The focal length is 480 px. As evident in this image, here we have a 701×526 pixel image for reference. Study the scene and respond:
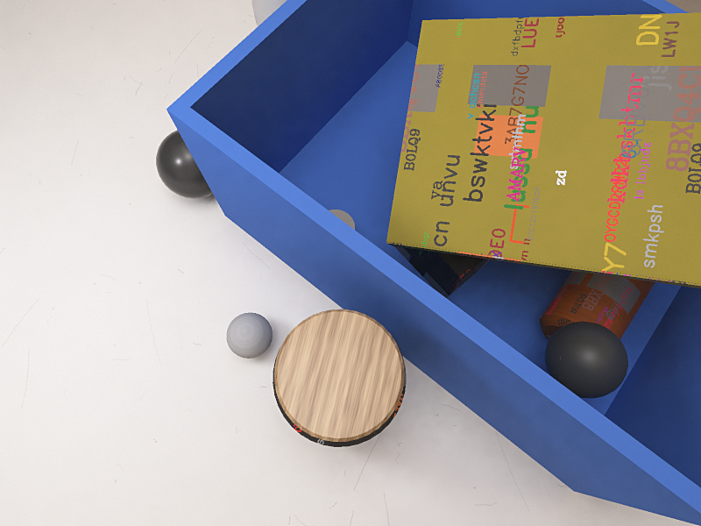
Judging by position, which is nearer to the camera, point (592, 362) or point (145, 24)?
point (592, 362)

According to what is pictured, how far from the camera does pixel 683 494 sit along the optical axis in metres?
0.249

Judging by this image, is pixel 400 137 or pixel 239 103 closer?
pixel 239 103

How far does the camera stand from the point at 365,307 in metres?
0.384

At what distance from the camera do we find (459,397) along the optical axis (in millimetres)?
415

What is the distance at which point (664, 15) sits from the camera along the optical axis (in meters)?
0.286

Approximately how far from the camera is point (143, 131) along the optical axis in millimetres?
512

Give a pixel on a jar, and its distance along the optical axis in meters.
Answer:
(339, 378), 0.288 meters

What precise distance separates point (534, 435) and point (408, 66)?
1.312 ft

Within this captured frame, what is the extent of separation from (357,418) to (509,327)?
22.0 centimetres

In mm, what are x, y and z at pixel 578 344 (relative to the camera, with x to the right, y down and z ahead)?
(163, 58, 344)

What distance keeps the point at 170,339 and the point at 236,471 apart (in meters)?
0.130

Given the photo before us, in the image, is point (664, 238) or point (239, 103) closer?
point (664, 238)

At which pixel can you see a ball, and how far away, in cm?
(586, 358), 33.8 cm

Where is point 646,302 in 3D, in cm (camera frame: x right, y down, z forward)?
(27.9, 3.7, 45.5)

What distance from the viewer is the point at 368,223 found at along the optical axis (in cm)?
47.7

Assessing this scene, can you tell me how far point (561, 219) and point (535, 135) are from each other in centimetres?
5.6

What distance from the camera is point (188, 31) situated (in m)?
0.556

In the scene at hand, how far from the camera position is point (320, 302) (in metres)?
0.455
